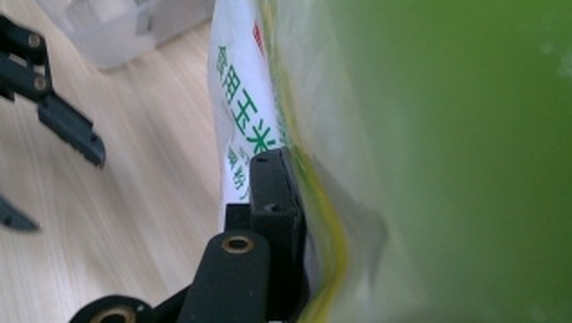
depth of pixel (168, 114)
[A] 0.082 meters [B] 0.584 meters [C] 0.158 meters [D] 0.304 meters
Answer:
D
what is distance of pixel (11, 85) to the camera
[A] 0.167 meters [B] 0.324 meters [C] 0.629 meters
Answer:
A
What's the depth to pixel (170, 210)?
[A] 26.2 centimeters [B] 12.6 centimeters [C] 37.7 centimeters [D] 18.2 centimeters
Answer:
A
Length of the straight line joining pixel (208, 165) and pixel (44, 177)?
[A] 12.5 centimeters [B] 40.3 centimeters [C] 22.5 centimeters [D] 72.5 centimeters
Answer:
A
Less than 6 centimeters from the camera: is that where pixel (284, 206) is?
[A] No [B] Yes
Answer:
A
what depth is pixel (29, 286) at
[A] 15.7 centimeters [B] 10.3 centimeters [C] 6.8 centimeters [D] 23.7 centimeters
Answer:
D
